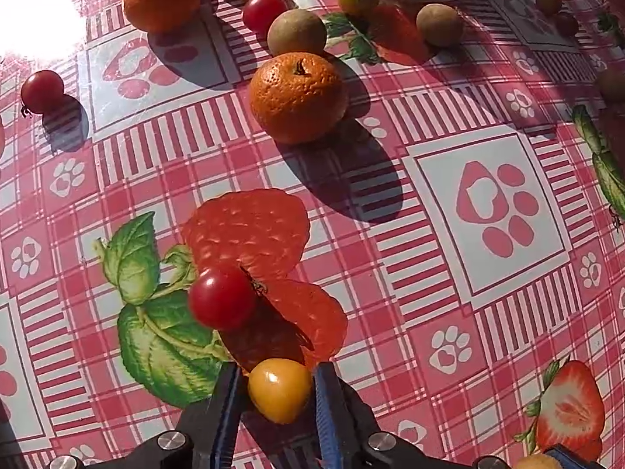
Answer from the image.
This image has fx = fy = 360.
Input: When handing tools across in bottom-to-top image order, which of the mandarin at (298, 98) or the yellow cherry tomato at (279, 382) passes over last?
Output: the mandarin
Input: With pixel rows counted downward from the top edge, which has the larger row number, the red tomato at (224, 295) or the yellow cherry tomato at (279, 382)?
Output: the yellow cherry tomato
